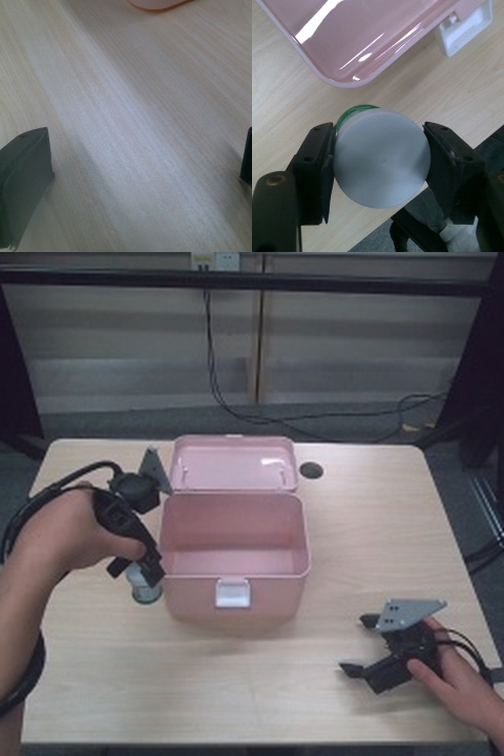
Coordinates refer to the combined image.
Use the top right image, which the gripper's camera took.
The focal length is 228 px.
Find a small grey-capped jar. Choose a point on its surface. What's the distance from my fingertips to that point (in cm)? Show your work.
Where the fingertips would meet: at (377, 138), depth ≈ 11.2 cm
Small grey-capped jar: at (379, 158), depth ≈ 9.1 cm
Forward = object depth - fingertip depth = 9.1 - 11.2 = -2.1 cm
Right of the fingertips ≈ -0.1 cm
Down from the fingertips ≈ 0.6 cm
Total distance = √(forward² + right² + down²) = √((-2.1)² + (-0.1)² + 0.6²) = 2.2 cm
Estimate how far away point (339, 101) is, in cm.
26.6
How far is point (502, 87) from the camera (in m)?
0.294
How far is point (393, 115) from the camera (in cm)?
9.1
